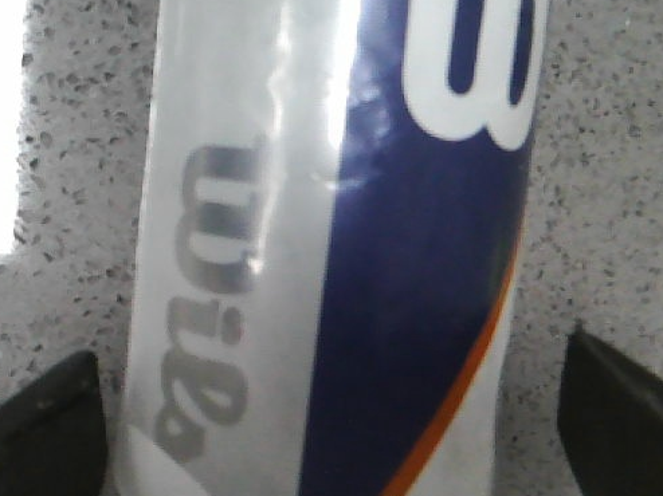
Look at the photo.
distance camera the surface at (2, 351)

6.0 inches.

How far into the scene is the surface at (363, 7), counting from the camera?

3.4 inches.

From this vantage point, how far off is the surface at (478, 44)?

3.6 inches.

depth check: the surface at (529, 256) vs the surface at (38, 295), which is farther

The surface at (529, 256).

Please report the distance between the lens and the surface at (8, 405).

3.7 inches.

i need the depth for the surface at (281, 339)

3.6 inches.

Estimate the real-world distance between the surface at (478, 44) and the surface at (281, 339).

1.9 inches.

